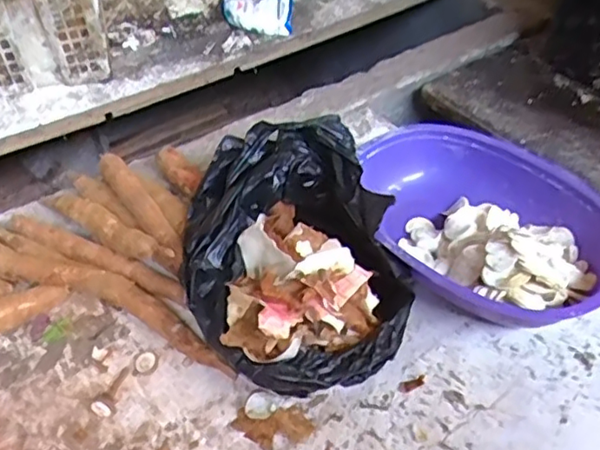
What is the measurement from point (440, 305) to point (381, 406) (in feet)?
0.41

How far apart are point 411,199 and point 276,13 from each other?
419 mm

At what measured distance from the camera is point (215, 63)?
0.94 meters

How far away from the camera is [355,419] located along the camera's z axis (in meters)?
0.55

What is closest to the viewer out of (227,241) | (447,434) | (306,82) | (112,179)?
(447,434)

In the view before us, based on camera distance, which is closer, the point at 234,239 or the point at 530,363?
the point at 530,363

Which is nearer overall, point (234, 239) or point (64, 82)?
point (234, 239)

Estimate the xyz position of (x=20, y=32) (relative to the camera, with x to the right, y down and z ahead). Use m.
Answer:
(-0.376, -0.259, 0.828)

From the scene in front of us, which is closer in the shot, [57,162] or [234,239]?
[234,239]

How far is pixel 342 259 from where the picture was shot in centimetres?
58.9

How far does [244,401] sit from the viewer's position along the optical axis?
569 millimetres

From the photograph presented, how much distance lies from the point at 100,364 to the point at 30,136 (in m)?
0.38

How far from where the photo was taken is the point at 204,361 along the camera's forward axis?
591 mm

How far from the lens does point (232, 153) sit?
0.67m

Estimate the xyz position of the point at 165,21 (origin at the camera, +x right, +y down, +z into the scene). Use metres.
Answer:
(-0.229, -0.347, 1.048)

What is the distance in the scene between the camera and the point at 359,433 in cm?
54.0

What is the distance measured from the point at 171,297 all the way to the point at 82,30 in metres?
0.43

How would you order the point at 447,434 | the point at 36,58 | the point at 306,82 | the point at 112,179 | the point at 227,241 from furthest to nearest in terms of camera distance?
the point at 306,82
the point at 36,58
the point at 112,179
the point at 227,241
the point at 447,434

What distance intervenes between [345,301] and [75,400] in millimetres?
270

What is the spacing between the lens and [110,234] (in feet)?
2.22

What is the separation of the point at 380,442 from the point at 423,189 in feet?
1.04

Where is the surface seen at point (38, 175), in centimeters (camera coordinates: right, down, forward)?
(-65.7, -12.3, 154.8)

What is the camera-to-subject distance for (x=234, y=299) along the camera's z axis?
0.59 metres
